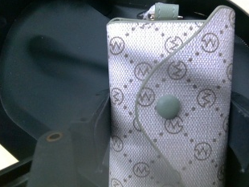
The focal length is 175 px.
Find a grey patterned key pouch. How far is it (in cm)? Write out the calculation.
Location: (171, 103)
Endpoints: (110, 96), (230, 96)
Apparent size = 230 - 110 = 120 px
Actual size ≈ 5.3 cm
Depth = focal length * actual size / apparent size = 175 * 5.3 / 120 = 7.7 cm
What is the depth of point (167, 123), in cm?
7.6
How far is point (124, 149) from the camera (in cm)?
8.0
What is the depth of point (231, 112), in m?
0.080
